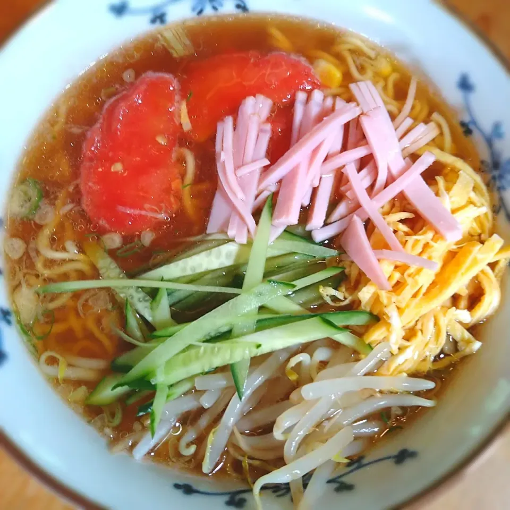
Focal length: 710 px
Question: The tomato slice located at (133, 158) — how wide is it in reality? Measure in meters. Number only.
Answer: 0.029

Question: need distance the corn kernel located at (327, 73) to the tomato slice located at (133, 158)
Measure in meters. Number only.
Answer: 0.068

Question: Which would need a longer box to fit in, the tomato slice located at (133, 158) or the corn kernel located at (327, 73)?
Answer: tomato slice

